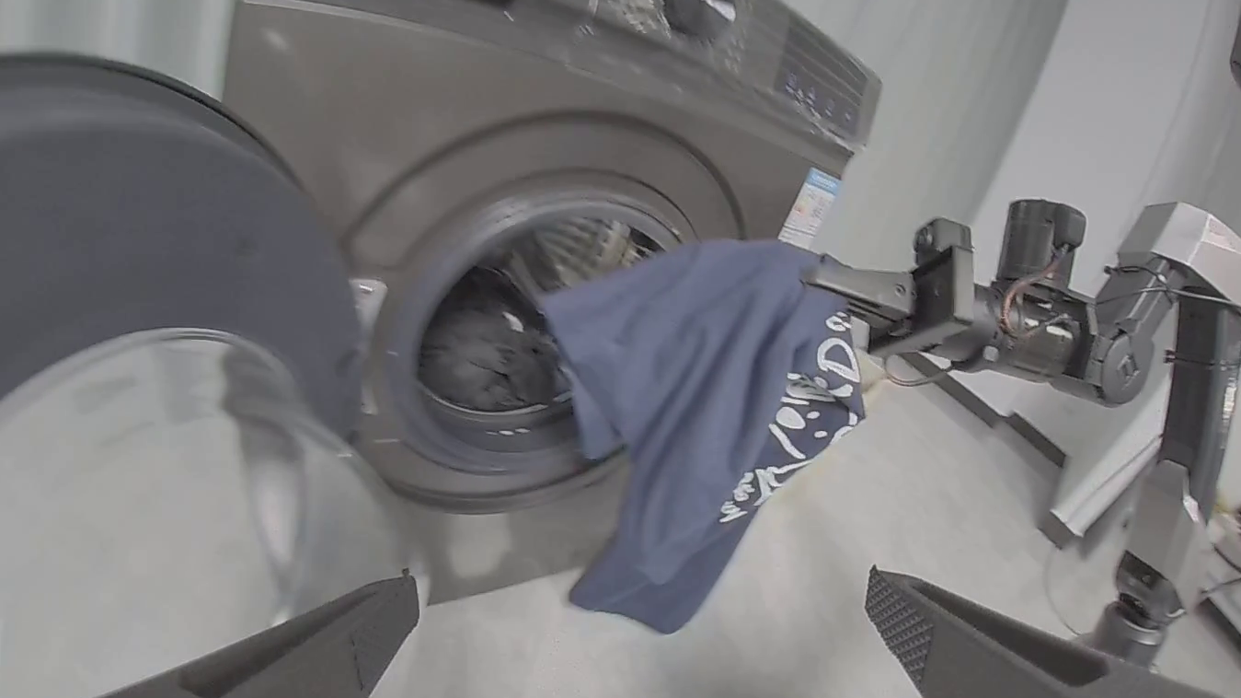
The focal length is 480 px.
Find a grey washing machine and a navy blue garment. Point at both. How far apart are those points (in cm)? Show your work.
Grey washing machine: pixel (513, 89), depth ≈ 29.7 cm
Navy blue garment: pixel (703, 359), depth ≈ 30.6 cm
Difference in the image plane ≈ 22.2 cm
Depth difference = 30.6 - 29.7 = 0.9 cm
Total distance = sqrt(difference in the image plane^2 + depth difference^2) = sqrt(22.2^2 + 0.9^2) = 22.2 cm
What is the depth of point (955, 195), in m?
1.882
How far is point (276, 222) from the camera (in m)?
0.172
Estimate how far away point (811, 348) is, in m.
0.292
